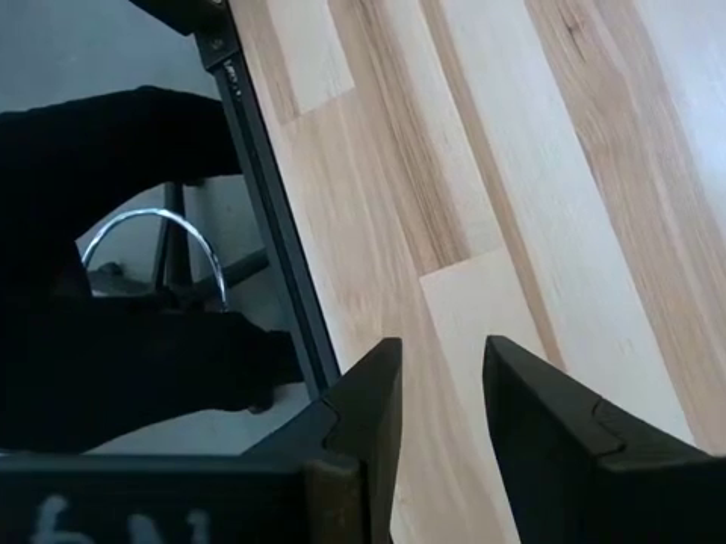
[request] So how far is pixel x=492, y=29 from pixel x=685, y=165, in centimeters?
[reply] About 10.3cm
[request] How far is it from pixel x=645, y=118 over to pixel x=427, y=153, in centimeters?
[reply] About 9.4cm
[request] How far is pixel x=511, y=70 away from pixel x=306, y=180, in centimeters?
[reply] About 11.4cm
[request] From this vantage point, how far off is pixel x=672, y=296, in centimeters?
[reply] About 18.8cm
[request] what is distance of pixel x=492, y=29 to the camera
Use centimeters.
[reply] About 21.8cm
